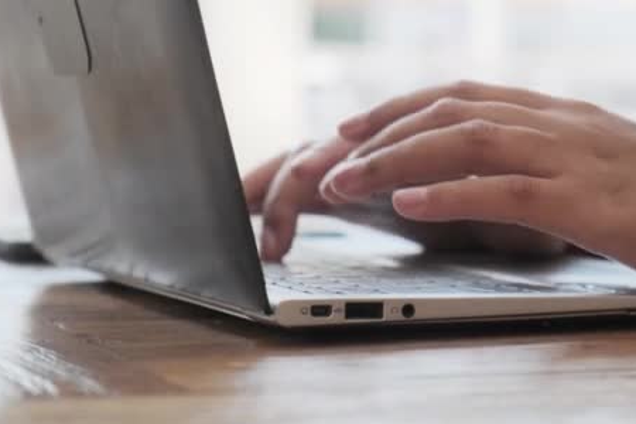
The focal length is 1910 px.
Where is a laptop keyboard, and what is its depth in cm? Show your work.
Position in the image: (397, 280)
Opposite edges: (265, 274), (612, 289)
Size in the image = sqrt((612 - 265)^2 + (289 - 274)^2) = 347 px
Actual size: about 13.0 cm
Depth = focal length * actual size / size in the image = 1910 * 13.0 / 347 = 71.6 cm
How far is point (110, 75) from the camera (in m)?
0.675
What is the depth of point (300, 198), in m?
0.845
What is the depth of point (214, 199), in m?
0.617
